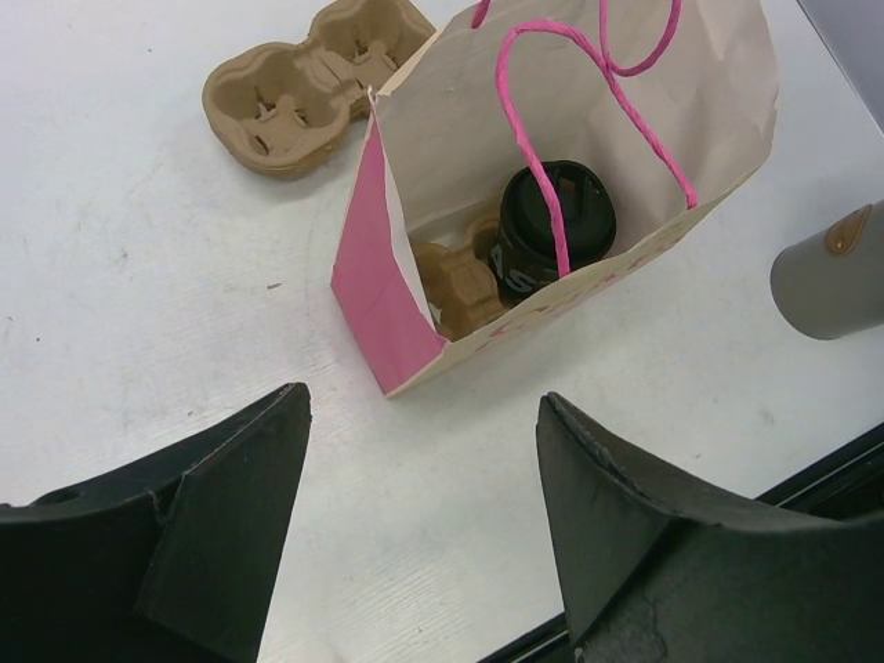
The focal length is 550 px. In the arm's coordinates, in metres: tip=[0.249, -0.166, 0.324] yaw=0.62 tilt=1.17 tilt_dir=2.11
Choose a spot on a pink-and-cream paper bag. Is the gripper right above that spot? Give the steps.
Pink-and-cream paper bag: at (444, 155)
Going straight down, the gripper lands at: (365, 461)
Offset right in the image ≈ 0.033 m
Offset up in the image ≈ 0.187 m
Image right, in the arm's axes = (cos(yaw), sin(yaw)) = (cos(0.62), sin(0.62)) = (0.814, 0.581)
Image up, in the arm's axes = (-sin(yaw), cos(yaw)) = (-0.581, 0.814)
Move = offset right * image right + offset up * image up = 0.033 * (0.814, 0.581) + 0.187 * (-0.581, 0.814) = (-0.082, 0.171) m
Target = tip + move = (0.249, -0.166) + (-0.082, 0.171) = (0.167, 0.005) m
Distance to move = sqrt((-0.082)^2 + 0.171^2) = 0.190 m
Lined up (within 0.02 m)? 0.190 >= 0.02, so no
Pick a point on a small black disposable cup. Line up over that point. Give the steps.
Small black disposable cup: at (522, 254)
Going straight down, the gripper lands at: (365, 461)
Offset right in the image ≈ 0.100 m
Offset up in the image ≈ 0.142 m
Image right, in the arm's axes = (cos(yaw), sin(yaw)) = (cos(0.62), sin(0.62)) = (0.814, 0.581)
Image up, in the arm's axes = (-sin(yaw), cos(yaw)) = (-0.581, 0.814)
Move = offset right * image right + offset up * image up = 0.100 * (0.814, 0.581) + 0.142 * (-0.581, 0.814) = (-0.001, 0.174) m
Target = tip + move = (0.249, -0.166) + (-0.001, 0.174) = (0.248, 0.008) m
Distance to move = sqrt((-0.001)^2 + 0.174^2) = 0.174 m
Lined up before moving (within 0.02 m)? 0.174 >= 0.02, so no
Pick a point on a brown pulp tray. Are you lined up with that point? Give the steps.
Brown pulp tray: at (283, 102)
Going straight down, the gripper lands at: (365, 461)
Offset right in the image ≈ -0.091 m
Offset up in the image ≈ 0.308 m
Image right, in the arm's axes = (cos(yaw), sin(yaw)) = (cos(0.62), sin(0.62)) = (0.814, 0.581)
Image up, in the arm's axes = (-sin(yaw), cos(yaw)) = (-0.581, 0.814)
Move = offset right * image right + offset up * image up = -0.091 * (0.814, 0.581) + 0.308 * (-0.581, 0.814) = (-0.253, 0.198) m
Target = tip + move = (0.249, -0.166) + (-0.253, 0.198) = (-0.004, 0.032) m
Distance to move = sqrt((-0.253)^2 + 0.198^2) = 0.321 m
Lined up (within 0.02 m)? 0.321 >= 0.02, so no
